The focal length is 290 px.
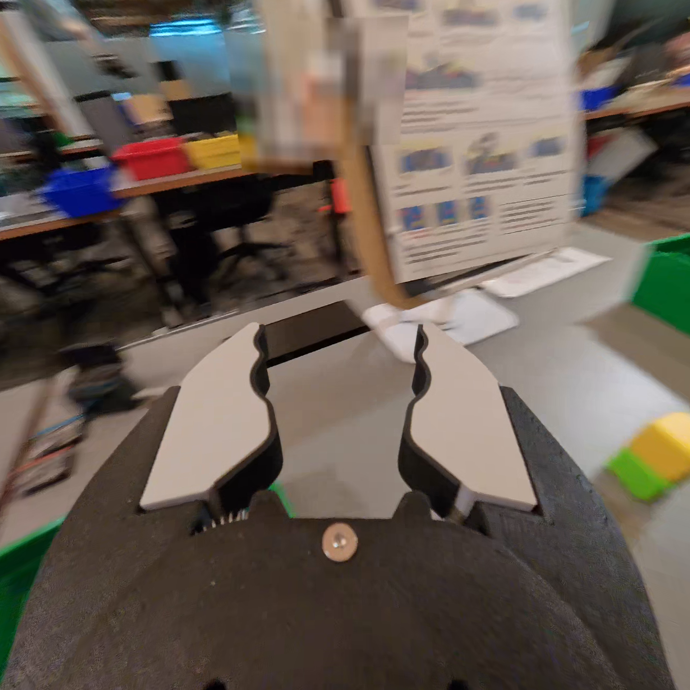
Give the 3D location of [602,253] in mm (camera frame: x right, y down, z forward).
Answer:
(579, -206, 650)

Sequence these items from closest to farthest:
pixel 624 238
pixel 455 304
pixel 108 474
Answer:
1. pixel 108 474
2. pixel 455 304
3. pixel 624 238

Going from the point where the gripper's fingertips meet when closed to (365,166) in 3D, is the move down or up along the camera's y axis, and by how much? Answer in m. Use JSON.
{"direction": "up", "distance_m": 0.171}

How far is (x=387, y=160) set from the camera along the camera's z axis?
0.296 m

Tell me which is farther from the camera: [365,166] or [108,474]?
[365,166]

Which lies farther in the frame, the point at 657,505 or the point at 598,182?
the point at 598,182

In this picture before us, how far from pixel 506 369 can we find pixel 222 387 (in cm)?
43.7

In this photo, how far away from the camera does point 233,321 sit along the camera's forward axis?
1.878 feet

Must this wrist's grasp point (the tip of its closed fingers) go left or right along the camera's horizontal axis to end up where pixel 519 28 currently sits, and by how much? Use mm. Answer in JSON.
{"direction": "right", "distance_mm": 200}

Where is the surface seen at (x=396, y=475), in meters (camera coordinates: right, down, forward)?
(0.058, 0.147, 0.326)

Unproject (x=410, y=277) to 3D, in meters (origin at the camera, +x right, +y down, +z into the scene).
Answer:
(0.073, -0.075, 0.325)

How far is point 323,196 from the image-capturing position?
356.8 cm

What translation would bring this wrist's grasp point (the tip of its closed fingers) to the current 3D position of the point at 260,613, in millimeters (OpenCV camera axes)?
(-11, 49, -102)

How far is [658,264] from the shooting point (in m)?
0.454

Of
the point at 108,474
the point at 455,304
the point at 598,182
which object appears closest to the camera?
the point at 108,474

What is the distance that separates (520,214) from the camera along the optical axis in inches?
14.10

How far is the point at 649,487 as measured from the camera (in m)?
0.277

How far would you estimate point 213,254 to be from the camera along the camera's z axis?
6.915 feet

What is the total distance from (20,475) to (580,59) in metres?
3.093

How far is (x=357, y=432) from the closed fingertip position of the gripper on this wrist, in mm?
257

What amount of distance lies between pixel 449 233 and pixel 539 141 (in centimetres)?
16.9

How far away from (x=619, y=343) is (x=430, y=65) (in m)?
0.464

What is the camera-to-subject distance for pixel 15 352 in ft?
5.623

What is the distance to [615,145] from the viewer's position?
239.3cm

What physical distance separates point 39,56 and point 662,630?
770.2 cm

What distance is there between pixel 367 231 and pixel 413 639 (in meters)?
0.315

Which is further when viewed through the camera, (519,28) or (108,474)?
(519,28)
